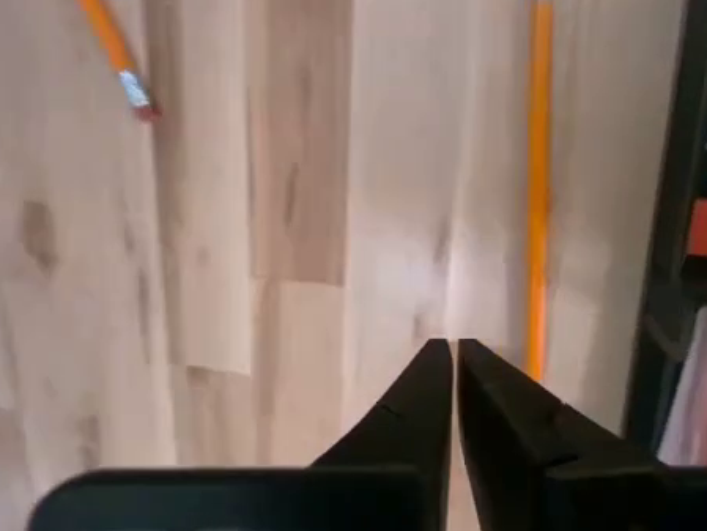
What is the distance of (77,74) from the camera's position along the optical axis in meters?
0.225

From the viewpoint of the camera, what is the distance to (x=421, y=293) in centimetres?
21.1

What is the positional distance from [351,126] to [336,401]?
0.122 metres

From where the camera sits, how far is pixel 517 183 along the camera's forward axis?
0.188 meters

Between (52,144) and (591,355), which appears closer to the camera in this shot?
(591,355)

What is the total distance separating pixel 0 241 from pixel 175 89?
12.2 cm

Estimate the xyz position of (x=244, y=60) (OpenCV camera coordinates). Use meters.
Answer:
(-0.041, -0.079, 0.204)

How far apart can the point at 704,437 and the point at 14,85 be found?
0.312 metres

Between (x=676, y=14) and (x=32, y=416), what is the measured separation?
34.8 cm

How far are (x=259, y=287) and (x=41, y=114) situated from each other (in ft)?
0.390

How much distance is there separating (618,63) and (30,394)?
12.47 inches

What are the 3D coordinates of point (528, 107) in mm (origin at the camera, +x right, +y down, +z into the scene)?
(64, -57, 180)

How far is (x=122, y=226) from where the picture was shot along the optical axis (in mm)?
240

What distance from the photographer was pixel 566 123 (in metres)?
0.178

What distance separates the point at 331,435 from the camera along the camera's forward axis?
243 millimetres

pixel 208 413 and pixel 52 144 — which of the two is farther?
pixel 208 413

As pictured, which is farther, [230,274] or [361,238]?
[230,274]

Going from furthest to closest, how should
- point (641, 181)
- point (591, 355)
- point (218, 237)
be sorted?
point (218, 237)
point (591, 355)
point (641, 181)

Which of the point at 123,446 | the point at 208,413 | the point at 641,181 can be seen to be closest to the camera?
the point at 641,181

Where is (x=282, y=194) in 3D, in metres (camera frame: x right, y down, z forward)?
(-0.028, -0.029, 0.215)

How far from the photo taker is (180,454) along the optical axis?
27.1cm

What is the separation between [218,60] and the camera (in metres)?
0.207

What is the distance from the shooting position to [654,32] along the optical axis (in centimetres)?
16.2
